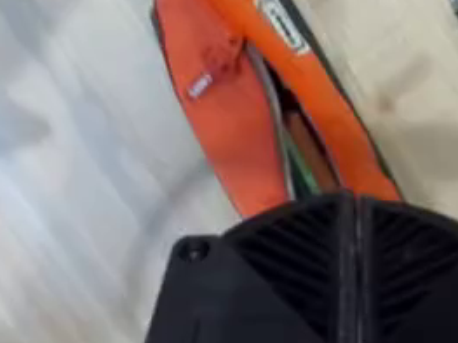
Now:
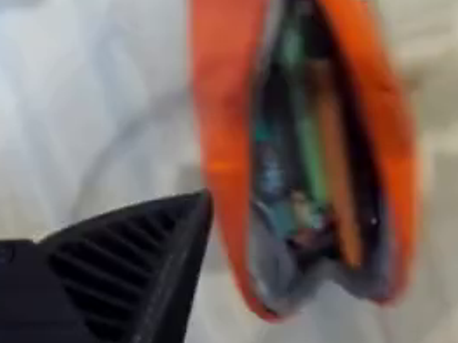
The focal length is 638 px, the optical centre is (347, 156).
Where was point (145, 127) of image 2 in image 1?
[163, 214]
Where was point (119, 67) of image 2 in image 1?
[126, 168]
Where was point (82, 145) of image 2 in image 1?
[113, 246]
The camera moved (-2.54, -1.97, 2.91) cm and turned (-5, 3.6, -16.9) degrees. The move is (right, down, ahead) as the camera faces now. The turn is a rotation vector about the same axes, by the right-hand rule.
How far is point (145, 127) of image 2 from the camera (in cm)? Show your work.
Match in image 1: (163, 214)
Lens distortion: small
With the camera's turn undone = (163, 214) rotated by (5, -3.6, 16.9) degrees = (118, 97)
Parallax in y = 97 − 127 = -30 px
Pixels from centre = 97 − 156 = -59 px
Depth = (focal length × move down − pixels from centre × move ahead) ÷ parallax = (638 × (-1.97) − (-59) × 2.91) ÷ (-30) = (-1256.86 − (-171.69)) ÷ (-30) = -1085.17 ÷ (-30) = 36.2 cm
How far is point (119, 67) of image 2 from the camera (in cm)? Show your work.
Match in image 1: (126, 168)
Lens distortion: small
With the camera's turn undone = (126, 168) rotated by (5, -3.6, 16.9) degrees = (94, 40)
Parallax in y = 40 − 67 = -27 px
Pixels from centre = 40 − 156 = -116 px
Depth = (focal length × move down − pixels from centre × move ahead) ÷ parallax = (638 × (-1.97) − (-116) × 2.91) ÷ (-27) = (-1256.86 − (-337.56)) ÷ (-27) = -919.3 ÷ (-27) = 34.0 cm
